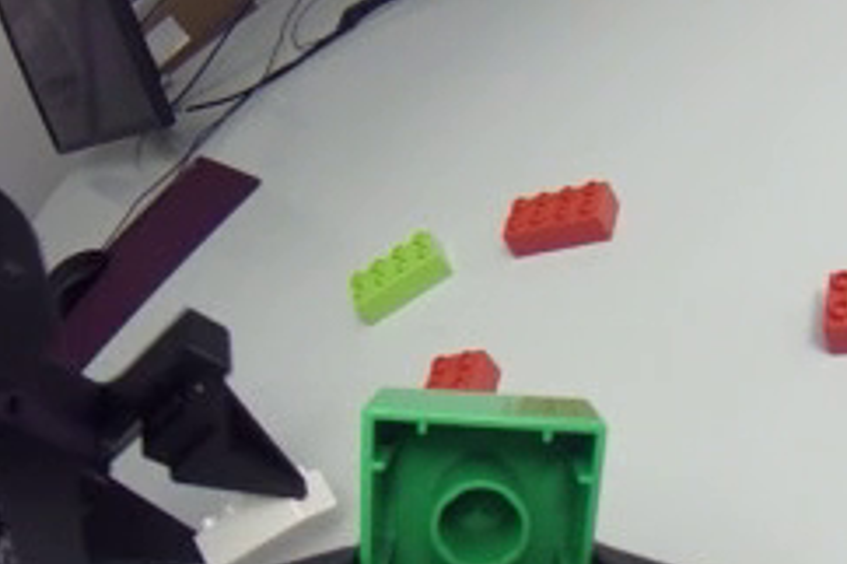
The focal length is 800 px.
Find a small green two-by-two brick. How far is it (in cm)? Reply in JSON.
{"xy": [411, 271], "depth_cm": 49.0}
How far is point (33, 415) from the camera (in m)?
0.241
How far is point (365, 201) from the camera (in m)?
0.628
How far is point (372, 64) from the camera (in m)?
0.849
